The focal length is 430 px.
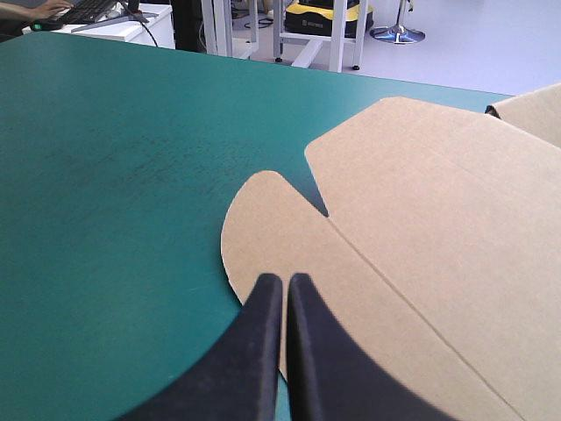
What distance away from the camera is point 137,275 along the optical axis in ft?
1.202

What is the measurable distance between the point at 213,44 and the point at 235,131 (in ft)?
5.373

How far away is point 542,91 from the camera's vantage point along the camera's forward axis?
41.9cm

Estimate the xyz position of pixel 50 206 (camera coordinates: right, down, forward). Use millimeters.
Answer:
(-230, 16, 440)

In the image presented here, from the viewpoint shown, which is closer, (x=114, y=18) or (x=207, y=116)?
(x=207, y=116)

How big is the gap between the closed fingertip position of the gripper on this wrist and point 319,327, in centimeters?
3.4

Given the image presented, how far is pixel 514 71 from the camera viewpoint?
2374mm

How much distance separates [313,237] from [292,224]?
0.025m

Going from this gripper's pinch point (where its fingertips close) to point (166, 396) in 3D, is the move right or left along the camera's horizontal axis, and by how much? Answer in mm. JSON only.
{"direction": "left", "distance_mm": 18}

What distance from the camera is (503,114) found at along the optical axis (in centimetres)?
40.5

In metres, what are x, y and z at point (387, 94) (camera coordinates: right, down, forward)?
(0.168, -0.149, 0.675)

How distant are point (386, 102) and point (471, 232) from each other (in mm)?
184

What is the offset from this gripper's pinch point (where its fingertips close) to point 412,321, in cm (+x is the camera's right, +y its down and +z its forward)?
(8.9, 5.7, 17.3)

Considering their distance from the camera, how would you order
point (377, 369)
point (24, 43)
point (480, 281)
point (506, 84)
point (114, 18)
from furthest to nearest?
1. point (506, 84)
2. point (114, 18)
3. point (24, 43)
4. point (480, 281)
5. point (377, 369)

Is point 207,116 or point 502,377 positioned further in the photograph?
point 207,116

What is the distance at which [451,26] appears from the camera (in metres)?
3.028

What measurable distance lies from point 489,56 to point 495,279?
8.676 feet

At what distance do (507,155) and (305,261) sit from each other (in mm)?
189

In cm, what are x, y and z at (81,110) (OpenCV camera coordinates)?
(-27.8, -11.2, 61.5)

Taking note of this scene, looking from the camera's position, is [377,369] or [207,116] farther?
[207,116]

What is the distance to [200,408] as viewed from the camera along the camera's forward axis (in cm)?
6.1

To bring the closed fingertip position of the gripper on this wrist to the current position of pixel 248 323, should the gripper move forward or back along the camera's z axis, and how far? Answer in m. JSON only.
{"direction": "back", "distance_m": 0.032}

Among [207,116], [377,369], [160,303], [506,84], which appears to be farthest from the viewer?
[506,84]

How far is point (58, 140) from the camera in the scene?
0.547m

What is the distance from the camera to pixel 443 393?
0.265 metres

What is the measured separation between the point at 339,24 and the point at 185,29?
786 mm

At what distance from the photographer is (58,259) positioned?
0.381 m
